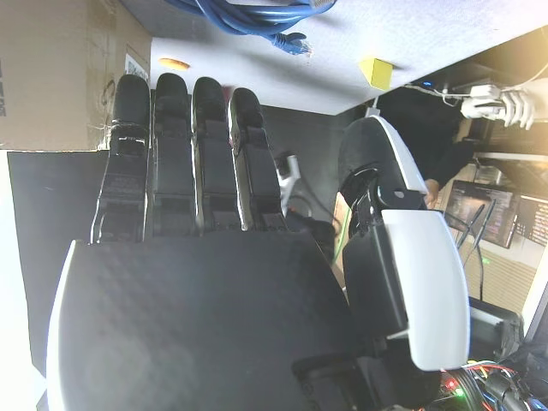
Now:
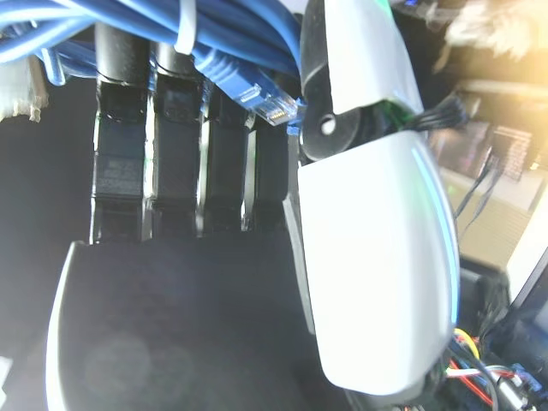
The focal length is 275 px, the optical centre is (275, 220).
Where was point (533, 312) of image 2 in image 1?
[543, 347]
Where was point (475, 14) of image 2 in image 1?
[485, 93]
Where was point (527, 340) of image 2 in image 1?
[537, 371]
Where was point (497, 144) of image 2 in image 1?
[523, 212]
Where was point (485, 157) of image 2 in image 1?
[512, 224]
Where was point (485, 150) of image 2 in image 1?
[511, 218]
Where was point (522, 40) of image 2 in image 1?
[530, 115]
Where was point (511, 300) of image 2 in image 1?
[523, 337]
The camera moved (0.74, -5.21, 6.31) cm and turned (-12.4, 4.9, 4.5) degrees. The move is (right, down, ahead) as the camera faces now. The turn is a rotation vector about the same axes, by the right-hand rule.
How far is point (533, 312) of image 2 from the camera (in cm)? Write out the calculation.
In image 1: (543, 347)
Lens distortion: too large to triangulate
Depth ≈ 30.9 cm
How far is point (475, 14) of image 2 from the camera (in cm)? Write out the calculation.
In image 1: (485, 93)
Lens distortion: too large to triangulate
Depth ≈ 65.7 cm
